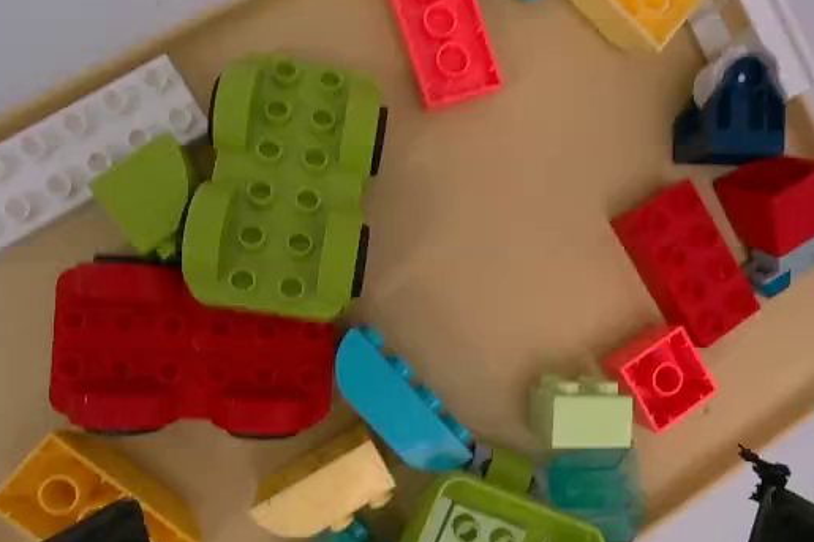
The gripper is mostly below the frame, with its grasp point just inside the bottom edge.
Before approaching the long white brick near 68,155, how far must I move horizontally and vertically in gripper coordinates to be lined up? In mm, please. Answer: It's 137 millimetres left and 23 millimetres up in the gripper's frame.
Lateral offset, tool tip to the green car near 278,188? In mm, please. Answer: 59 millimetres left, more or less.
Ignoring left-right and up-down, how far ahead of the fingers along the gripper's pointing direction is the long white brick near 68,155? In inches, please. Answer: Roughly 6.0 inches.
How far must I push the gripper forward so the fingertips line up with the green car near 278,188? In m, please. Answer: About 0.139 metres.
